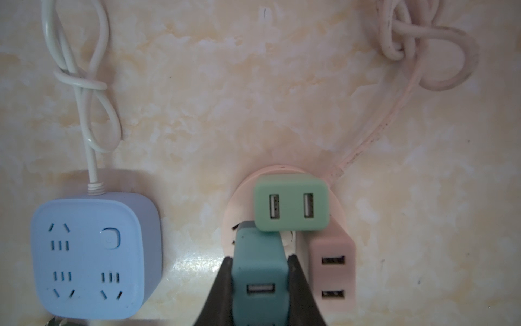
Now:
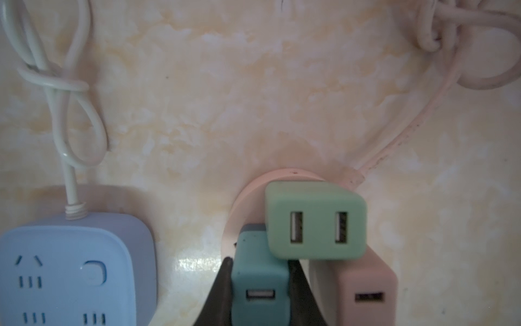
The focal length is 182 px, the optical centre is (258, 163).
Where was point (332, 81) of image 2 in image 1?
[309, 75]
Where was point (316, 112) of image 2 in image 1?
[296, 103]
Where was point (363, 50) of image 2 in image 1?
[335, 49]
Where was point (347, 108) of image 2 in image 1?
[323, 99]
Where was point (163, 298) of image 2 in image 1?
[168, 268]
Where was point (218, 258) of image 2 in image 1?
[215, 232]
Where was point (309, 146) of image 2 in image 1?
[291, 132]
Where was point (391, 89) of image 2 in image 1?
[361, 81]
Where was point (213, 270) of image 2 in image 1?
[210, 243]
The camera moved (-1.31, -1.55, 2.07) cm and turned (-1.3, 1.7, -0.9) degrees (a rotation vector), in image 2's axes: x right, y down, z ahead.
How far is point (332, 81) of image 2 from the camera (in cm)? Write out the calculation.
Same point in image 1: (309, 75)
Lens distortion: small, but non-square pixels can throw off triangulation
Depth ≈ 12.3 cm
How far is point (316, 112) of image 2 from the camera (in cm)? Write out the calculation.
Same point in image 1: (296, 103)
Lens distortion: small
Corrected for the turn = (296, 103) rotated by (1.3, -1.7, 0.9) degrees = (292, 99)
Shift in x = 292 - 316 = -24 px
Pixels from centre = 292 - 258 = 34 px
Depth = (focal length * move right - pixels from centre * move ahead) / shift = (182 * (-1.31) - 34 * 2.07) / (-24) = (-238.42 - 70.38) / (-24) = -308.8 / (-24) = 12.9 cm
